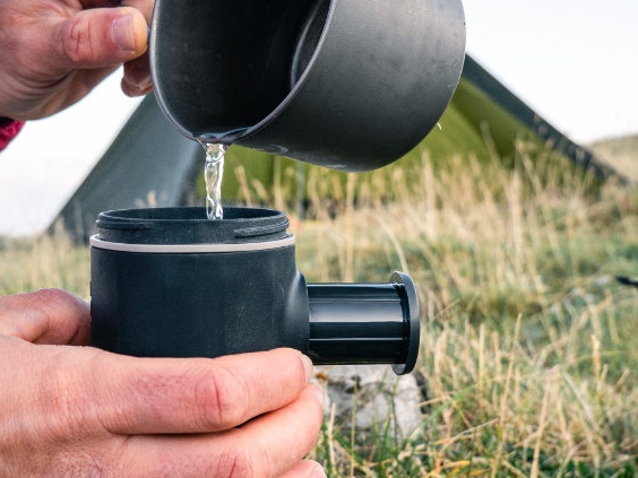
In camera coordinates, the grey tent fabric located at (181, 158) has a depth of 4187 millimeters.
